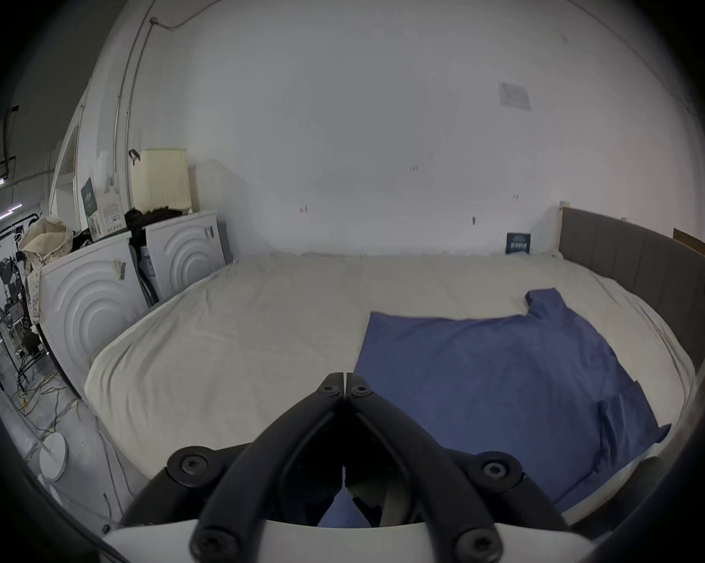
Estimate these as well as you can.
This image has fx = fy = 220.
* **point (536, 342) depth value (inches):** 15.2
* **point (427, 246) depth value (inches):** 46.6
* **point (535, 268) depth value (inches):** 31.1
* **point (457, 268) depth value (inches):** 34.1
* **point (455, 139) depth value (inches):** 36.8
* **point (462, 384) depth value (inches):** 13.2
